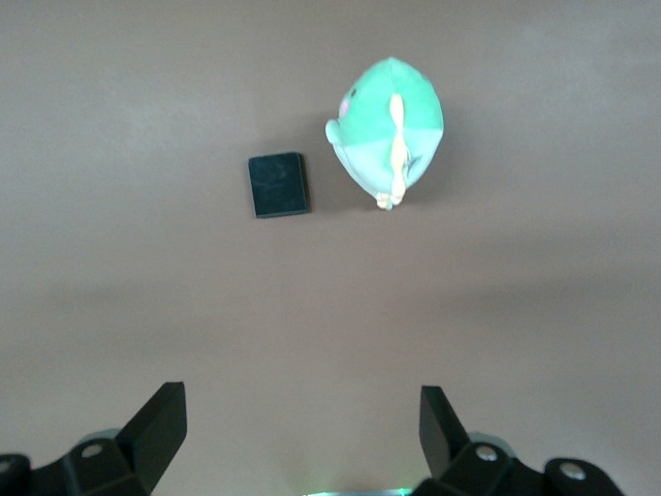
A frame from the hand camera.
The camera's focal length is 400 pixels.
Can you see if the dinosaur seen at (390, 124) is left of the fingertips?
nope

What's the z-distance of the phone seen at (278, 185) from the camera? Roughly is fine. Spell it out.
fifty-five centimetres

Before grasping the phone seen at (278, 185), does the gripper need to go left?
yep

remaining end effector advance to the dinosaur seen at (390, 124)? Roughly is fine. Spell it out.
twenty-two centimetres

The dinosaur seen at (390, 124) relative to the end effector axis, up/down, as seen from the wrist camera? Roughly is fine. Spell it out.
up by fifteen centimetres

